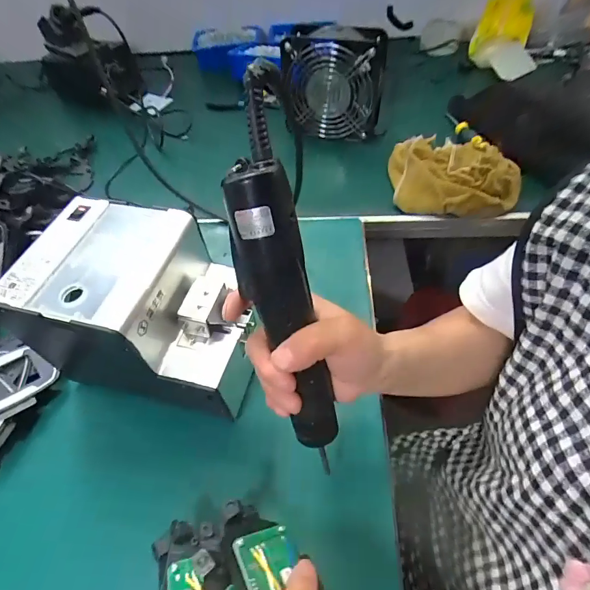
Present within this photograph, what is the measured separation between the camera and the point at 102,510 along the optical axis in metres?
0.327

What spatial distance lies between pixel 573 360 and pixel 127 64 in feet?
2.754

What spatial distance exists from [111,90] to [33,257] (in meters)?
0.570

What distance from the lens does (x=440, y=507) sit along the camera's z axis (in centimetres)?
37.3

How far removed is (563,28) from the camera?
0.725 meters

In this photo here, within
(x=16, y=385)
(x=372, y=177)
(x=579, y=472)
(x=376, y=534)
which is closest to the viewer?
(x=579, y=472)

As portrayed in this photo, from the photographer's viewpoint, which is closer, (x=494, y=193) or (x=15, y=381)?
(x=15, y=381)

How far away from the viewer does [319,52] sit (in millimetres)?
524

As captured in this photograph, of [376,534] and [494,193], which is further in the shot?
[494,193]

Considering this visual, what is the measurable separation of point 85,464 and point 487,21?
895mm

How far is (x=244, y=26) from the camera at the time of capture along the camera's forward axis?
0.845 metres

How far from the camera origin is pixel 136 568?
0.303m

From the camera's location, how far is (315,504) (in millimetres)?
307

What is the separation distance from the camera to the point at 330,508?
305 mm

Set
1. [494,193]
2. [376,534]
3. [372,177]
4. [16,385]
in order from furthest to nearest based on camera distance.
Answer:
[372,177] > [494,193] > [16,385] > [376,534]

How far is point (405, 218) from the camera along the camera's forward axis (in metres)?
0.510

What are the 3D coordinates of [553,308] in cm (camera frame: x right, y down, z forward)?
(17.1, 0.9, 25.5)

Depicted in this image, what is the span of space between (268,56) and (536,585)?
0.847m

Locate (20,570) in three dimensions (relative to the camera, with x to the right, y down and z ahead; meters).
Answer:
(-0.221, 0.222, 0.300)

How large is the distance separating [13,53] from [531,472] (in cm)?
138.9

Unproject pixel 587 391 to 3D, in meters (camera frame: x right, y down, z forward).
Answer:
(0.169, 0.056, 0.222)

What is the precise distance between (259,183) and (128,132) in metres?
0.654
